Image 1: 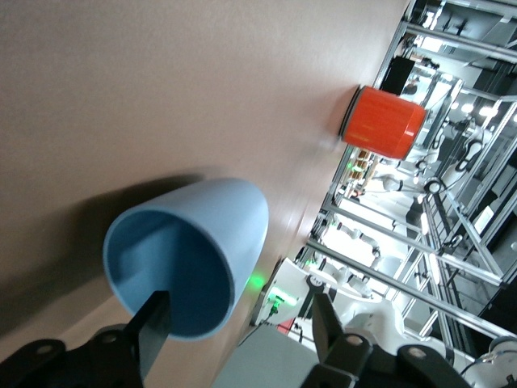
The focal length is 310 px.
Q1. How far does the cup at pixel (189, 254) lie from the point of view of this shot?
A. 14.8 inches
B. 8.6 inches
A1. B.

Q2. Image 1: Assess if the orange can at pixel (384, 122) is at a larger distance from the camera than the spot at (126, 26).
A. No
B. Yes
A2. B.

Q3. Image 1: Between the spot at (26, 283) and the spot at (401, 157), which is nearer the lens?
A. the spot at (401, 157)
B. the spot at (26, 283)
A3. B.

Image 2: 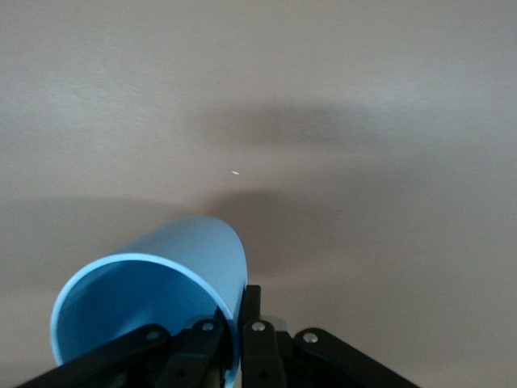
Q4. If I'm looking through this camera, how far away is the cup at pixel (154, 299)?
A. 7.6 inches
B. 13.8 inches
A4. A.

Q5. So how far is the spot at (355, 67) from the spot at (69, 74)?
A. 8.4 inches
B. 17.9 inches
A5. A.

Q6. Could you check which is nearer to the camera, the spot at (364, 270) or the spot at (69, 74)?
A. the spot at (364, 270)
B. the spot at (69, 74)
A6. B.

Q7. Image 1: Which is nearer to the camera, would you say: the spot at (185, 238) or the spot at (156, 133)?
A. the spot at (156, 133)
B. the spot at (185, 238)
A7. A.

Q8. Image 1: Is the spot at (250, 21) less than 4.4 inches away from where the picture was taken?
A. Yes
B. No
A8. B.

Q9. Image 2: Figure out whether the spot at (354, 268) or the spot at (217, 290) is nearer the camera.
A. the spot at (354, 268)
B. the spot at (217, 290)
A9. B.

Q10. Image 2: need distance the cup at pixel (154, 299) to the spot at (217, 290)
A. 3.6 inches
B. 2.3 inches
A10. A.

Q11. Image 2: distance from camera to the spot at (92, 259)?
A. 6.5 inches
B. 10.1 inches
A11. B.

